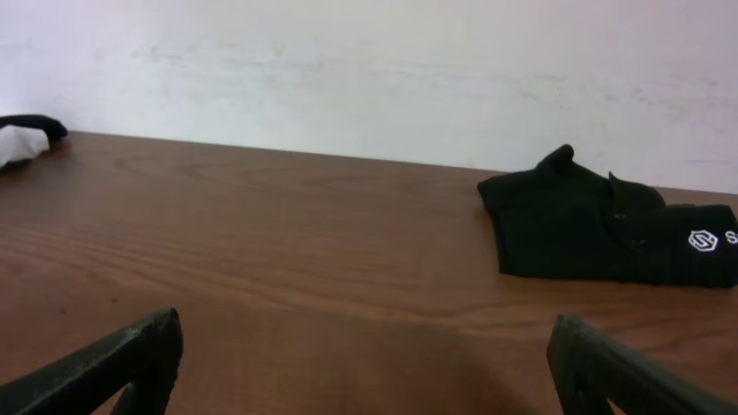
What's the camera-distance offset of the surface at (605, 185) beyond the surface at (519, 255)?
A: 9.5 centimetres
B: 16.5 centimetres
A
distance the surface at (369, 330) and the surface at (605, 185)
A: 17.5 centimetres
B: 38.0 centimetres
B
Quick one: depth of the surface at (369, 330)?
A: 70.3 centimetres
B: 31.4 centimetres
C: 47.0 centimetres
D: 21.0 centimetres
B
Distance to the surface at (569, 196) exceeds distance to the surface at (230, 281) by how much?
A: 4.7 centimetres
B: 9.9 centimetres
B
